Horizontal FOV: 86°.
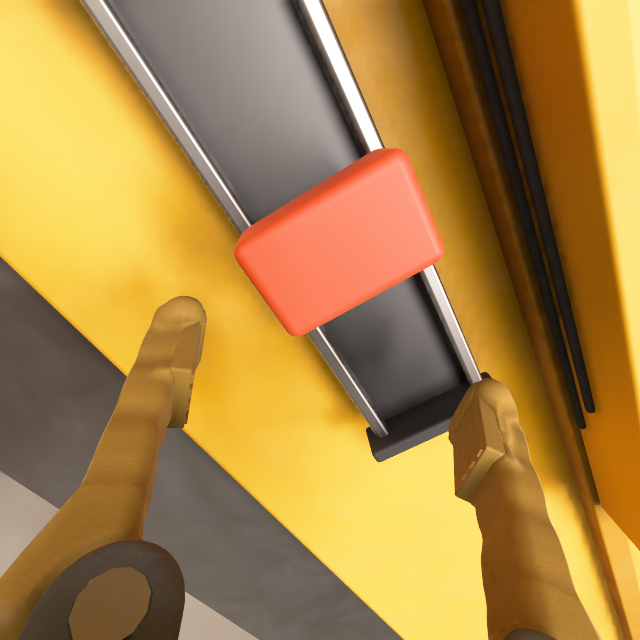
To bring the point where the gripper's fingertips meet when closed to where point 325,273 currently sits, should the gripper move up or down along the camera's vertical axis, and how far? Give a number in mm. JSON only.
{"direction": "up", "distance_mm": 32}

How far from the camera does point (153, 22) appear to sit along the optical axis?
0.107 m

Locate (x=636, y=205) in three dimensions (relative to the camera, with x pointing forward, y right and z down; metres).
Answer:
(0.096, 0.088, -0.032)

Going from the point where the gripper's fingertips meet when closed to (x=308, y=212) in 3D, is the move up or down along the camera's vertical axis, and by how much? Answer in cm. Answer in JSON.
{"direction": "up", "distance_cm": 4.8}

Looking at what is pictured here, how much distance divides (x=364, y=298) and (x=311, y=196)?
0.033 metres

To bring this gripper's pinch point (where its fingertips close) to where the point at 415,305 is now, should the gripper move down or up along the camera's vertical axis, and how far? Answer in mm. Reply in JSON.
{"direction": "up", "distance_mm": 26}

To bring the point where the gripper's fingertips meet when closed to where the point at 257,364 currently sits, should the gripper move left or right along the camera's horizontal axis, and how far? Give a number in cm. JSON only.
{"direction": "left", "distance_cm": 3.8}

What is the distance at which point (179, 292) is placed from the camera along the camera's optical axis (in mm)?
160

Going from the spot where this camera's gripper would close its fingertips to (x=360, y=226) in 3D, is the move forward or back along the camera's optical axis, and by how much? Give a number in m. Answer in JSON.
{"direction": "back", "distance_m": 0.040}

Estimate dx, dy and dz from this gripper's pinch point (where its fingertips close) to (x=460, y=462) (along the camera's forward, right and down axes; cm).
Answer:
(-2.1, 4.1, 2.8)

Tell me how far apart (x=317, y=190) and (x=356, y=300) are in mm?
34

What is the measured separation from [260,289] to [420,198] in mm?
51

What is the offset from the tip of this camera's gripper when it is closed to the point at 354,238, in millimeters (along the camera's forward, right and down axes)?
(-39, 4, -42)

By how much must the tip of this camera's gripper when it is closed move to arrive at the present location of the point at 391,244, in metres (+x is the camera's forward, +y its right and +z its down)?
(-0.037, 0.015, -0.040)

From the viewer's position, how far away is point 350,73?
0.109 meters

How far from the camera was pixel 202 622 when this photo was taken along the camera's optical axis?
1456 mm

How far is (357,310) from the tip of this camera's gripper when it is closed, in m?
0.034

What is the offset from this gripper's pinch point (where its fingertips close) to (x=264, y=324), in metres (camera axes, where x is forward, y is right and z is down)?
(0.036, -0.033, -0.017)

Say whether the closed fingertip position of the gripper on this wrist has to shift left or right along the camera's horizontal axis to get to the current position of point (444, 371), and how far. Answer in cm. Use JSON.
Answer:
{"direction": "right", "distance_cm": 5.8}

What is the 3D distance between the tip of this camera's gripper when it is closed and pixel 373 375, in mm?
46
